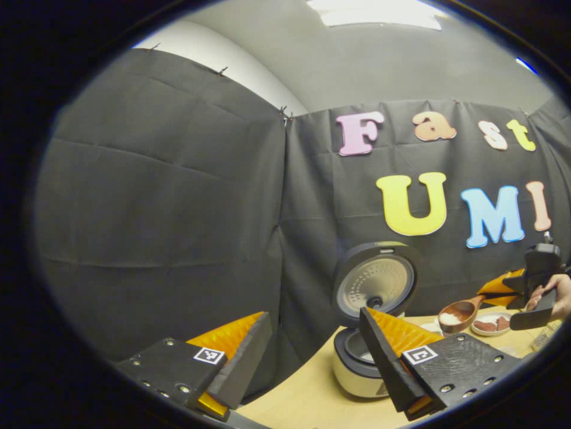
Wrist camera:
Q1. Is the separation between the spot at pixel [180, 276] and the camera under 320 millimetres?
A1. nope

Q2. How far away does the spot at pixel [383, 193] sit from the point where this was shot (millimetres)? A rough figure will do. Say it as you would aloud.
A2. eight hundred twenty-two millimetres

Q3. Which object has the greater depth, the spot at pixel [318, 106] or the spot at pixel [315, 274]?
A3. the spot at pixel [318, 106]

